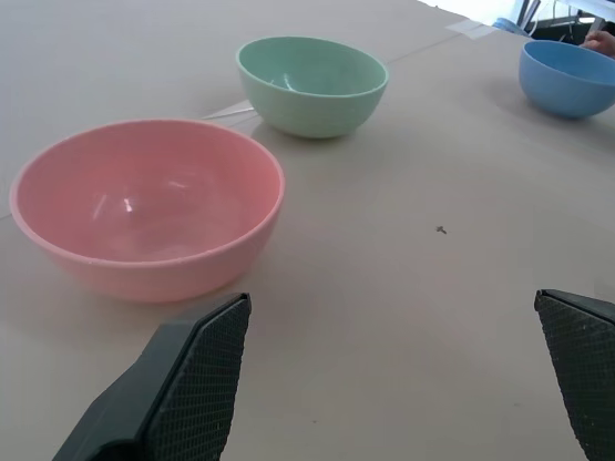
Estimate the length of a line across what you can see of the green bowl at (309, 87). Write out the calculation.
Actual span ≈ 11.2 cm
Edge pixels: (240, 73), (378, 101)
Span in the image = √((378 - 240)² + (101 - 73)²) = 141 px
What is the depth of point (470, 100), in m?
0.516
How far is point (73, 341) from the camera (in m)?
0.218
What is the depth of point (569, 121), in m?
0.518
